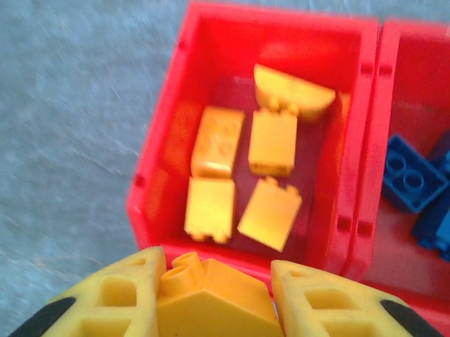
Question: What's the actual width across the orange-yellow lego at (268, 219)?
a) 32 mm
b) 19 mm
Answer: a

